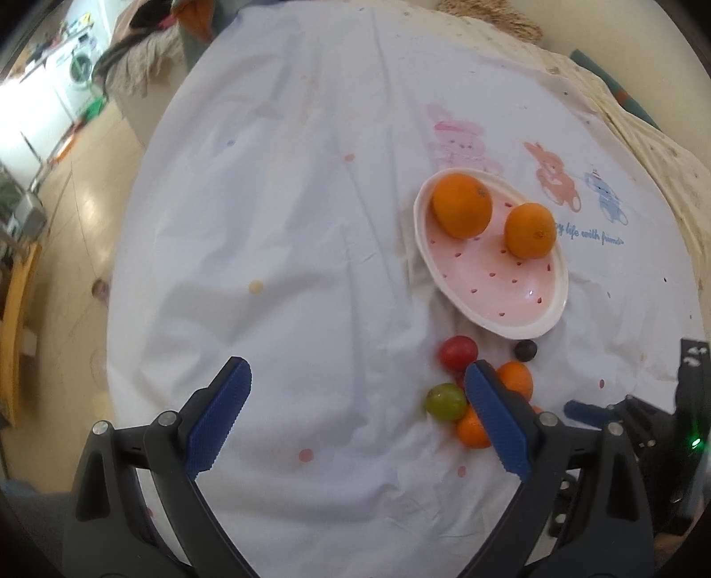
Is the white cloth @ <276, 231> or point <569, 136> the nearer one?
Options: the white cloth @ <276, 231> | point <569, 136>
the white cloth @ <276, 231>
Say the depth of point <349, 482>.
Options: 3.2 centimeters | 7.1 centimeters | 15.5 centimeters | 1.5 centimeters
15.5 centimeters
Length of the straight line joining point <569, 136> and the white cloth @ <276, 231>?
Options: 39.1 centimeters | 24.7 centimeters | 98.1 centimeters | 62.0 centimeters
62.0 centimeters
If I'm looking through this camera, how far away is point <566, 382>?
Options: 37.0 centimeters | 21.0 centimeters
21.0 centimeters
